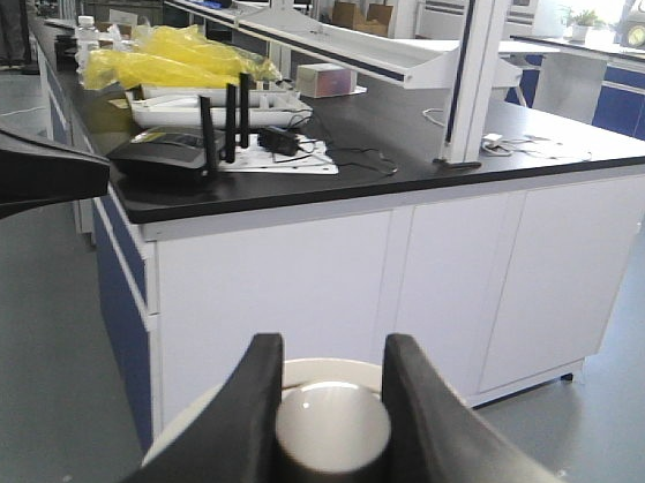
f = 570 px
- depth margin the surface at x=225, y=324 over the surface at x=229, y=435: 107 centimeters
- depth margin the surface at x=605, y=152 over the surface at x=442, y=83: 27 centimeters
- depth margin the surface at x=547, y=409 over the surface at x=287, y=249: 59 centimeters
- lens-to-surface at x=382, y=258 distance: 127 centimeters
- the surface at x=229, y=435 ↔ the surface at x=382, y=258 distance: 120 centimeters
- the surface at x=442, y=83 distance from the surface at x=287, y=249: 51 centimeters
